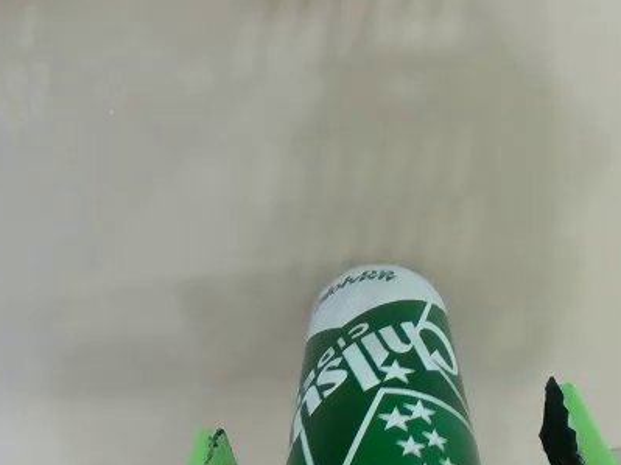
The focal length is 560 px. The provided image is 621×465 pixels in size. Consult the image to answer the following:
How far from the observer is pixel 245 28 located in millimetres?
184

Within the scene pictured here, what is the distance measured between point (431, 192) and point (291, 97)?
6.0 cm

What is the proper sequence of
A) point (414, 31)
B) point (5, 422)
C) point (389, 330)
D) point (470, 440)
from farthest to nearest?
point (5, 422) → point (414, 31) → point (389, 330) → point (470, 440)

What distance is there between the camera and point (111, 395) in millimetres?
244

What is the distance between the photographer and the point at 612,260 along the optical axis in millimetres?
200

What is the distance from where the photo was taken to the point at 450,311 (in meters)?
0.213

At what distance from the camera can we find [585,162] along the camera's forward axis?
0.188m

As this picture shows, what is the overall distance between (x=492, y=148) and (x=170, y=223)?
12.2 centimetres

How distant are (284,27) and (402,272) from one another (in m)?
0.095

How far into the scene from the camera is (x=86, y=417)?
0.251m

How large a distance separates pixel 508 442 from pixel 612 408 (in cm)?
5.2

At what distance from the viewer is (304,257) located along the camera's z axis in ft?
0.693

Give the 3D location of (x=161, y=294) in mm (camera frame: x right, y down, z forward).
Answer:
(-61, 24, 222)

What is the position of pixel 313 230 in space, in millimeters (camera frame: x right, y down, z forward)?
(1, -1, 208)

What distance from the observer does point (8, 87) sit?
0.197 meters

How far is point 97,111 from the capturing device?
0.651 feet

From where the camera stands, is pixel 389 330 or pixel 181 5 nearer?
pixel 389 330

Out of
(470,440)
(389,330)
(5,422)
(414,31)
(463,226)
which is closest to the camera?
(470,440)

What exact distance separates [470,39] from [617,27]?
5.5 centimetres

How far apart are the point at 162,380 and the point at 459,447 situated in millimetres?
156

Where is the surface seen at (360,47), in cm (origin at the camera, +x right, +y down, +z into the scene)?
(1.6, -6.3, 18.4)

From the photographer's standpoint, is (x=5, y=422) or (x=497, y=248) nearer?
(x=497, y=248)

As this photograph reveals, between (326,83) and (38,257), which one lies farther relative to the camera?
(38,257)
